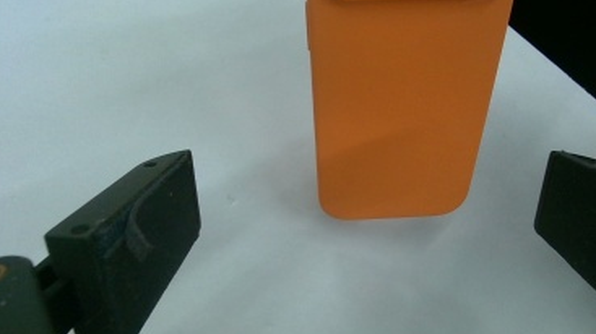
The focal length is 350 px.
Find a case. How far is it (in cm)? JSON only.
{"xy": [403, 93], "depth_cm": 14.2}
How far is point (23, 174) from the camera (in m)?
0.162
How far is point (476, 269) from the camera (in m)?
0.223
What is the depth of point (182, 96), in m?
0.213
